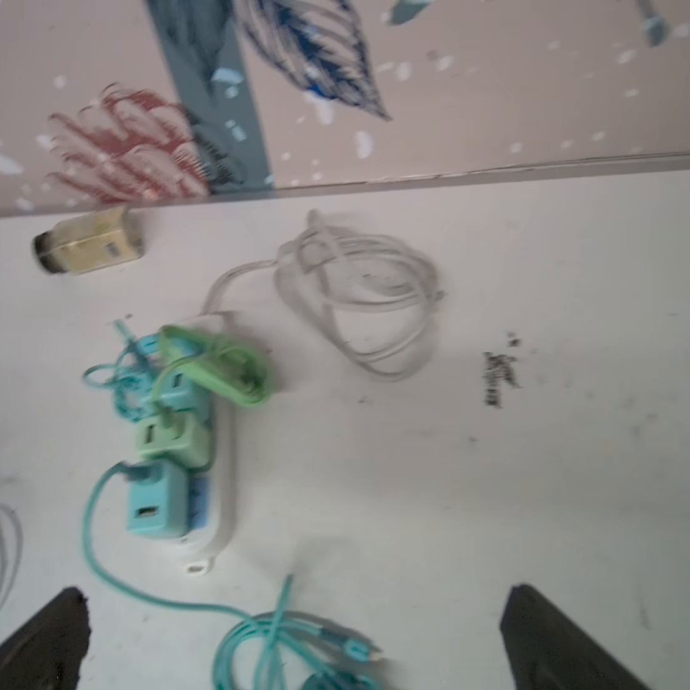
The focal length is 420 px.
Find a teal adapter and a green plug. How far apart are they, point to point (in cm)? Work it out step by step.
Teal adapter: pixel (157, 501), depth ≈ 25.1 cm
Green plug: pixel (173, 437), depth ≈ 27.1 cm
Offset in the image plane ≈ 3.3 cm
Depth offset = 27.1 - 25.1 = 2.0 cm
Distance = sqrt(offset in the image plane^2 + depth offset^2) = sqrt(3.3^2 + 2.0^2) = 3.9 cm
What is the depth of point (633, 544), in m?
0.264
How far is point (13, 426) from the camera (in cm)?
39.3
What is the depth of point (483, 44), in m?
0.389
